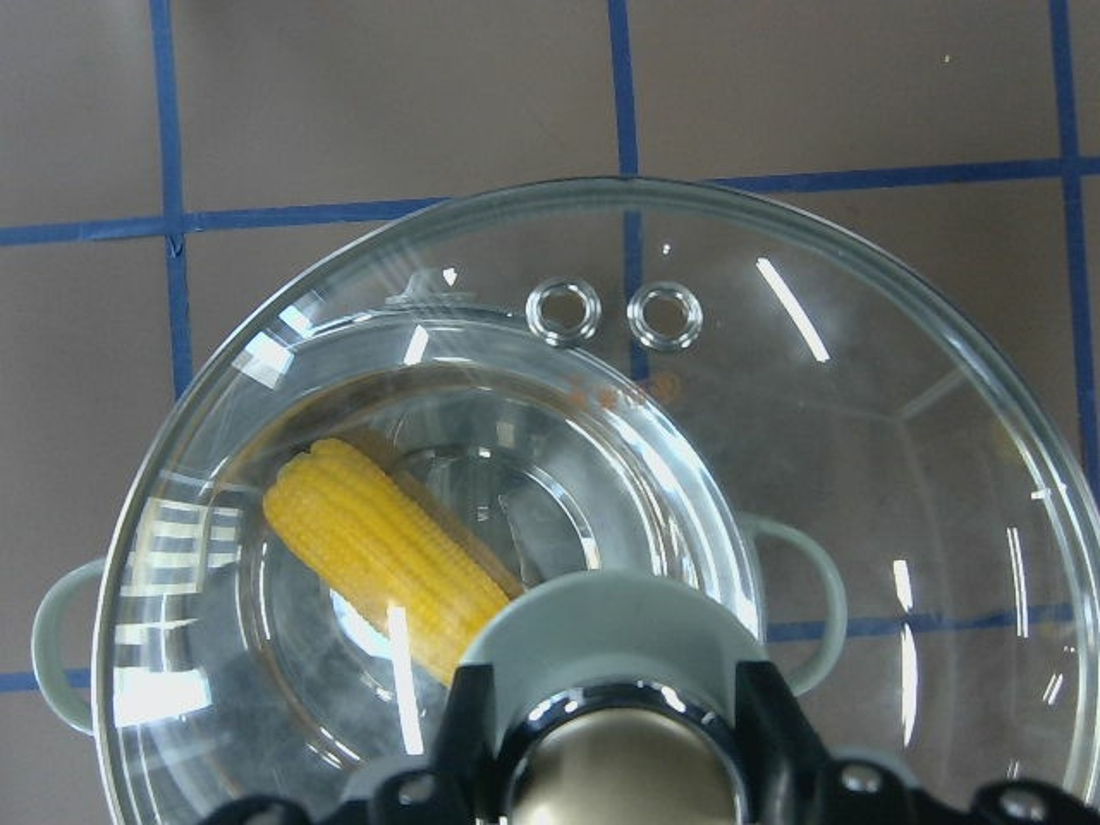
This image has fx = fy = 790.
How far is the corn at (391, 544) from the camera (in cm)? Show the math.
True size ≈ 4.1 cm
Opposite edges: (346, 597), (423, 509)
Apparent size = √((423 - 346)² + (597 - 509)²) = 117 px
Distance from the camera = focal length · true size / apparent size = 790 · 4.1 / 117 = 27.7 cm
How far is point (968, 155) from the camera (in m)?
0.421
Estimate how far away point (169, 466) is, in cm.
19.7
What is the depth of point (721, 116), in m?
0.420
